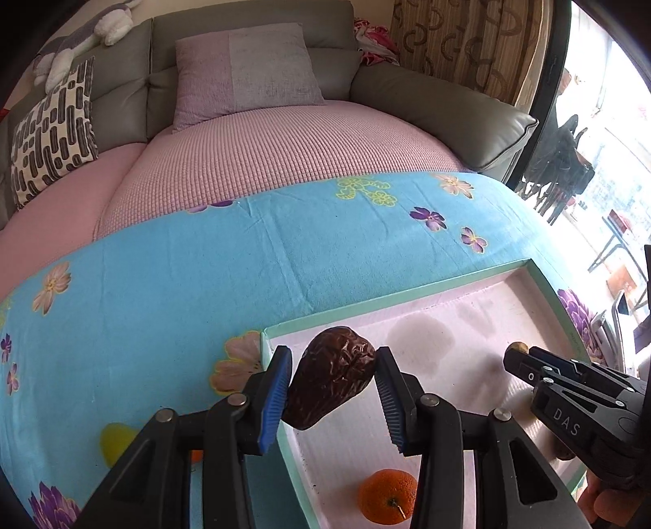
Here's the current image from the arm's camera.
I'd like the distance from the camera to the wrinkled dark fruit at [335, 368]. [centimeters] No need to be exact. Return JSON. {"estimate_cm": 10}
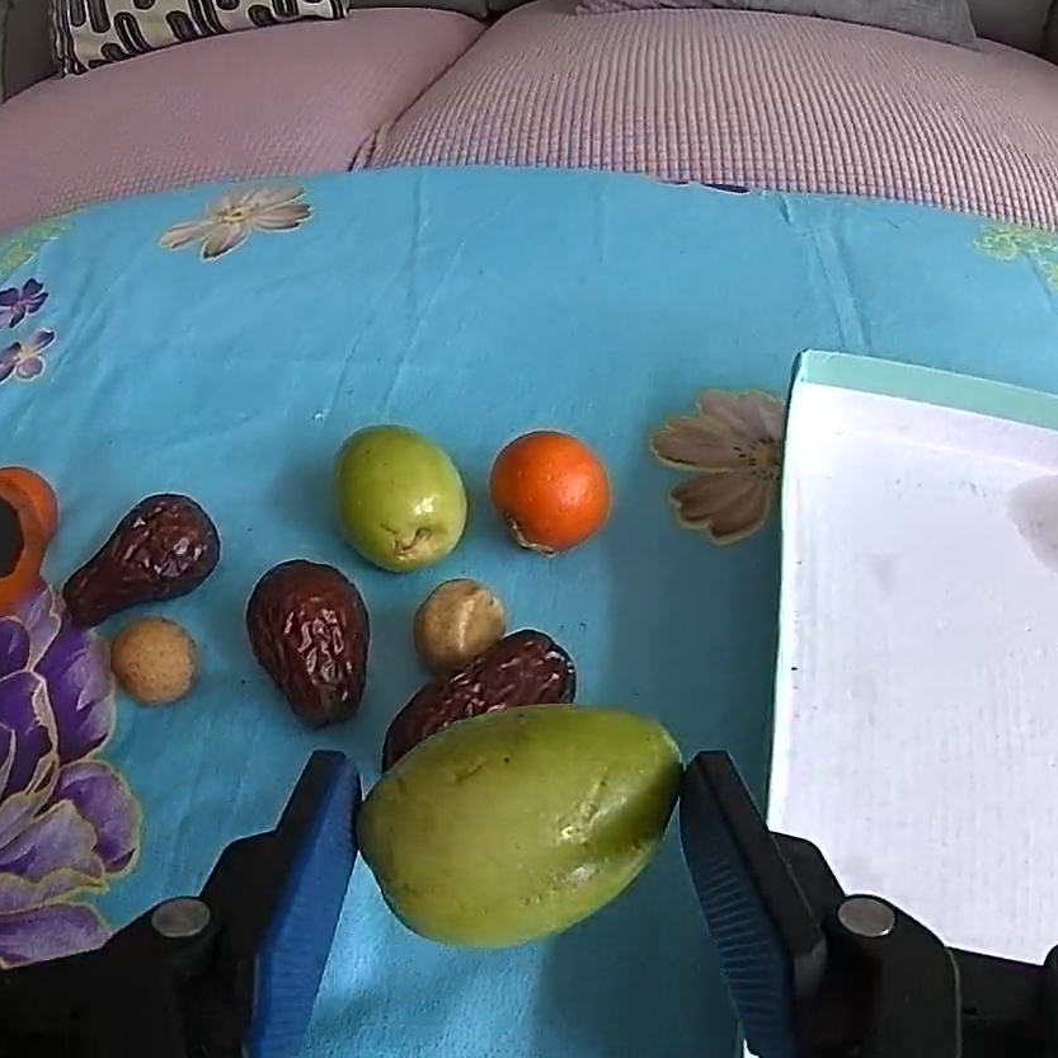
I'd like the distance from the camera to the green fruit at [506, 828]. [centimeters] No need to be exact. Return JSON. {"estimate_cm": 11}
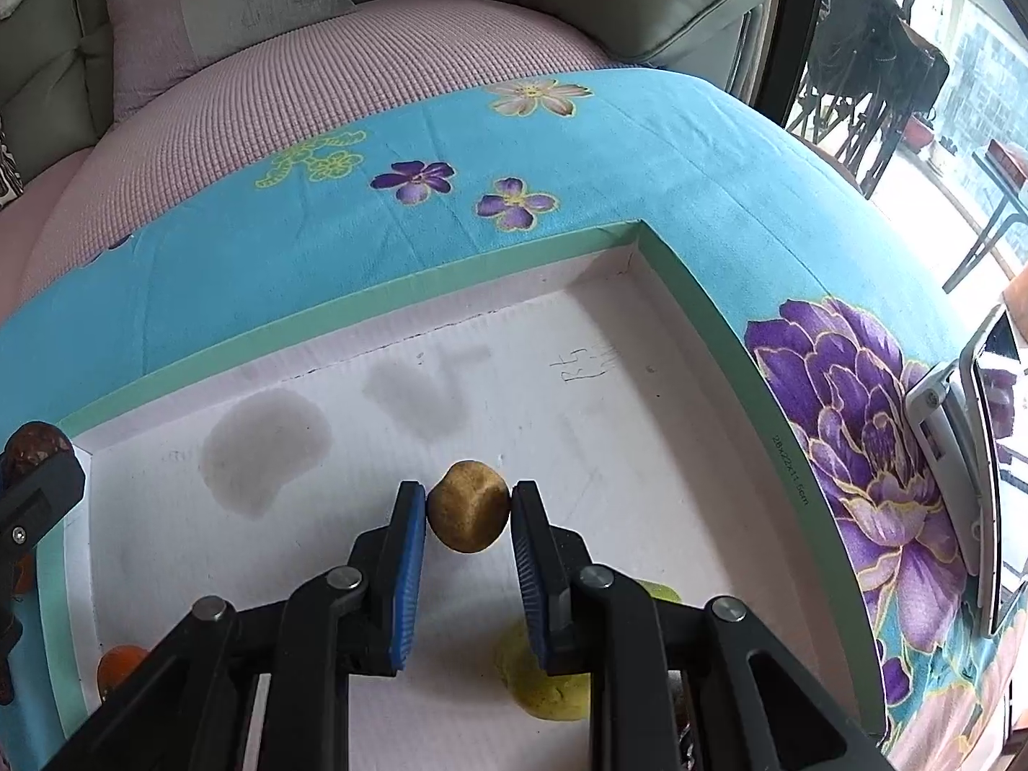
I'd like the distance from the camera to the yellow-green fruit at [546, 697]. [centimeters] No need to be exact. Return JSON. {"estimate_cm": 9}
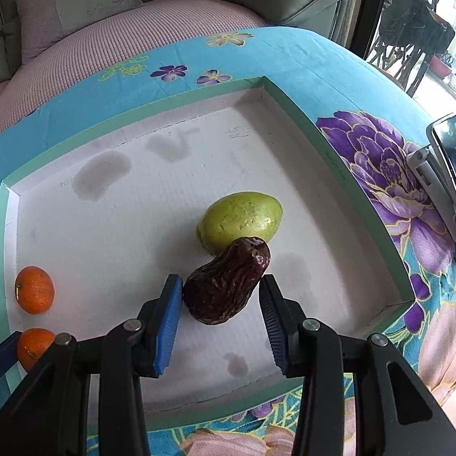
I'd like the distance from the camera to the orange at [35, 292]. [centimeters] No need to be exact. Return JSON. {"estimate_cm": 12}
